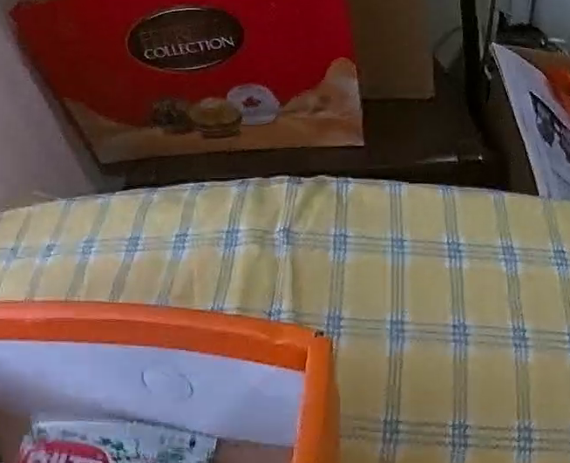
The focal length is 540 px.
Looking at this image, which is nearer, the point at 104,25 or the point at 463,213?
the point at 463,213

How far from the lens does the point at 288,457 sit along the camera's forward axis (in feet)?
0.645

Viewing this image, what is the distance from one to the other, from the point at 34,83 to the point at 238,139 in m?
0.238

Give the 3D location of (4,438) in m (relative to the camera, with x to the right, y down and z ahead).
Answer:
(-0.133, 0.098, 0.218)

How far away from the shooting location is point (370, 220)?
10.97 inches

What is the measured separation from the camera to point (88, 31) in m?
0.494

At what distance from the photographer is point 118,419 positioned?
0.212 meters

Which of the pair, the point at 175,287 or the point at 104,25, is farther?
the point at 104,25

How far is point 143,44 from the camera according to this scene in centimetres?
50.8

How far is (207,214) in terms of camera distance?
29.5 centimetres

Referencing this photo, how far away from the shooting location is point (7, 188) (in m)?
0.404

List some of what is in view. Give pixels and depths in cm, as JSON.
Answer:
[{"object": "yellow-checked bed", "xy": [536, 391], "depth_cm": 20.9}]

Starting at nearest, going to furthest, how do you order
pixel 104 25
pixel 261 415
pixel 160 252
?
1. pixel 261 415
2. pixel 160 252
3. pixel 104 25

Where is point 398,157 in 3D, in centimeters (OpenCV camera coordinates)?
(12.7, -8.4, 58.2)

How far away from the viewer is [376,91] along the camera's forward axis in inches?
25.12

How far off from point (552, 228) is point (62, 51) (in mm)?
479

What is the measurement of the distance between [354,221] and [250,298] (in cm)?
6.9

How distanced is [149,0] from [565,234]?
1.318ft
